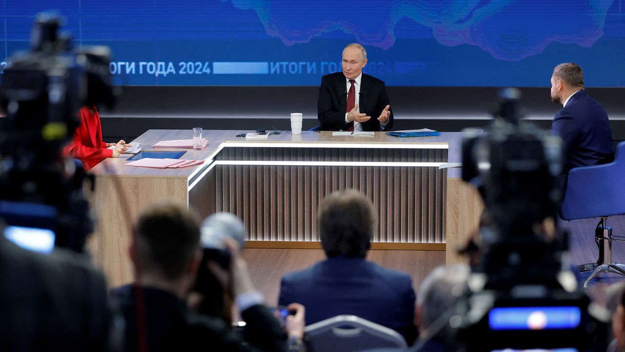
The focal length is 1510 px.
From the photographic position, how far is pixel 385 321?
4.38m

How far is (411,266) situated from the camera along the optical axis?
9.41 meters

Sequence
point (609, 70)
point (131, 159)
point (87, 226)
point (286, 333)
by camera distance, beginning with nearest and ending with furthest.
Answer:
point (87, 226)
point (286, 333)
point (131, 159)
point (609, 70)

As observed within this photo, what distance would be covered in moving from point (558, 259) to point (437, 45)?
1053cm

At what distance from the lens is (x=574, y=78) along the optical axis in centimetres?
851

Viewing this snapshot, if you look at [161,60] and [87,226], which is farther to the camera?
[161,60]

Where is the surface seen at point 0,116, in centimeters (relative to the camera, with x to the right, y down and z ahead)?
(-258, -49, 1245)

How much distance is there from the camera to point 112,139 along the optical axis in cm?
1368

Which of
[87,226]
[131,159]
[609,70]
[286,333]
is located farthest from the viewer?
[609,70]

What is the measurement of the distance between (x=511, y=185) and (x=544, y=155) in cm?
8

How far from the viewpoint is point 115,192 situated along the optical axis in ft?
26.3

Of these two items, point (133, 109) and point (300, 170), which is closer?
point (300, 170)

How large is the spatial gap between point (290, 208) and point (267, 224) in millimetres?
203

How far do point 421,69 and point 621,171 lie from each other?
17.3ft

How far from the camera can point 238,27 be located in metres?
13.3

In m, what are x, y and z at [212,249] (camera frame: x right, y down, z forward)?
(-0.23, 0.16, 3.39)

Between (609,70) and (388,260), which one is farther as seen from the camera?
(609,70)

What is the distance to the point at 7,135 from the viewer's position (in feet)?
8.66

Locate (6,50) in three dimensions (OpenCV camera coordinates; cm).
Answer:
(-279, -114, 1371)

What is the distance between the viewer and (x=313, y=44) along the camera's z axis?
521 inches

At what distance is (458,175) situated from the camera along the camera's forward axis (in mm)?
8187

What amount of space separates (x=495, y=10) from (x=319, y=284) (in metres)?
8.67

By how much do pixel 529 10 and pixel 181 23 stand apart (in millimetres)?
3064
